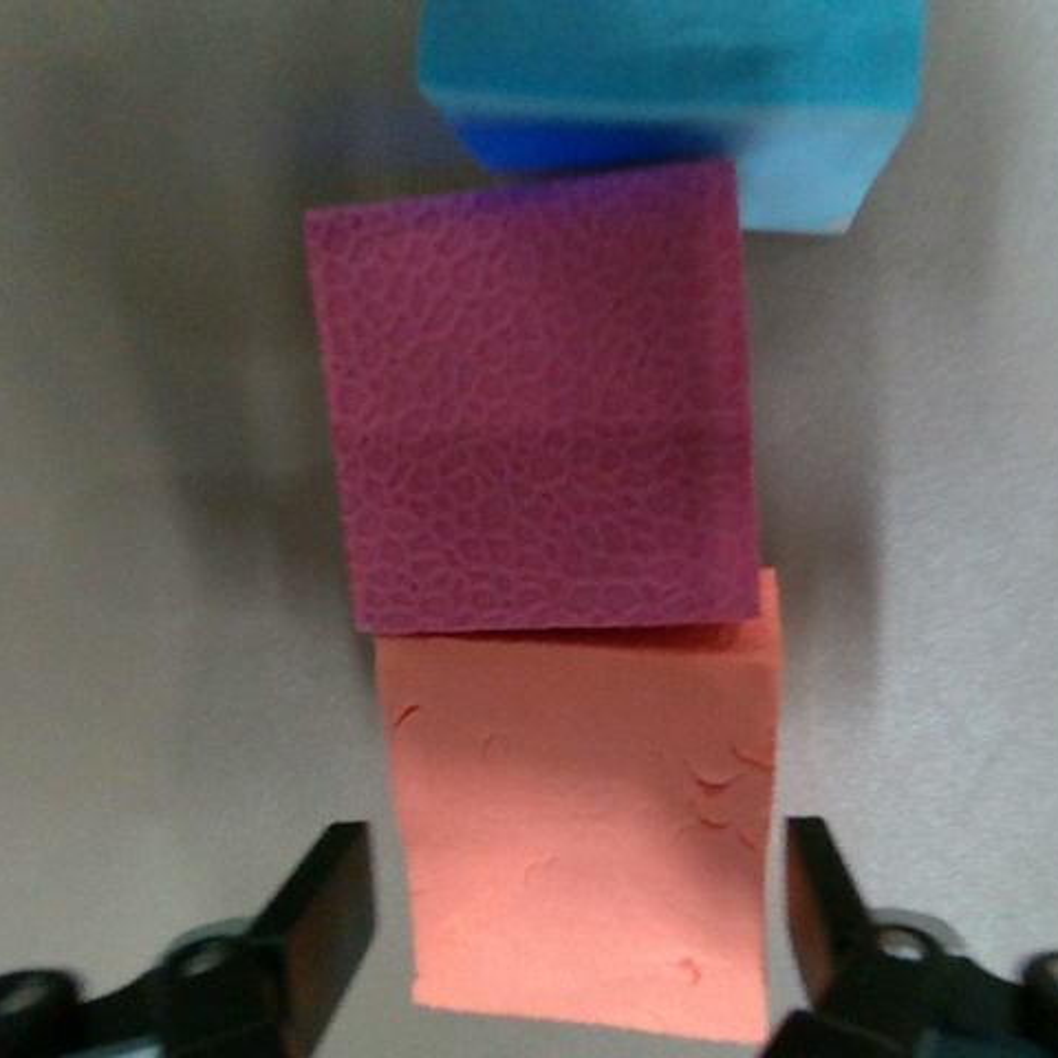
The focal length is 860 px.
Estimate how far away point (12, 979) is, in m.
0.100
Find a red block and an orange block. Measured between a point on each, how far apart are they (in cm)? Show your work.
Red block: pixel (527, 404), depth ≈ 12.4 cm
Orange block: pixel (580, 847), depth ≈ 13.2 cm
Offset in the image plane ≈ 6.8 cm
Depth offset = 13.2 - 12.4 = 0.8 cm
Straight-line distance = √(offset in the image plane² + depth offset²) = √(6.8² + 0.8²) = 6.8 cm
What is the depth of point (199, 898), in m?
0.208
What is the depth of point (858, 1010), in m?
0.092
